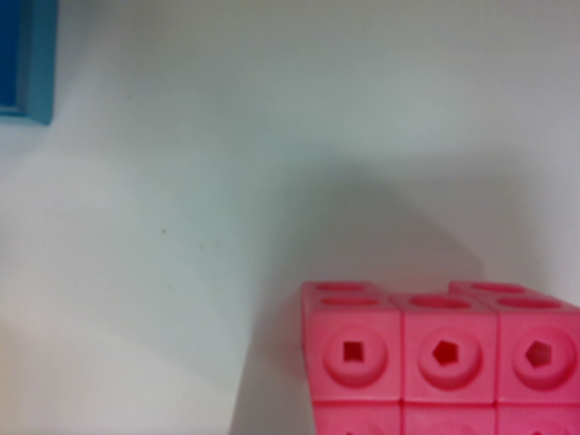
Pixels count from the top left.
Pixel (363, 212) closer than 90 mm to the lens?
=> No
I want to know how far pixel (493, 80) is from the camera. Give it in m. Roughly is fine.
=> 0.16
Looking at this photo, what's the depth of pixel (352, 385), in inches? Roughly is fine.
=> 5
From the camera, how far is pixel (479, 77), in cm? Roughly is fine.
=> 16
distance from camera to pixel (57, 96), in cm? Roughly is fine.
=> 14
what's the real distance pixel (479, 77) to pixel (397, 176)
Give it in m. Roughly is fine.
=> 0.04
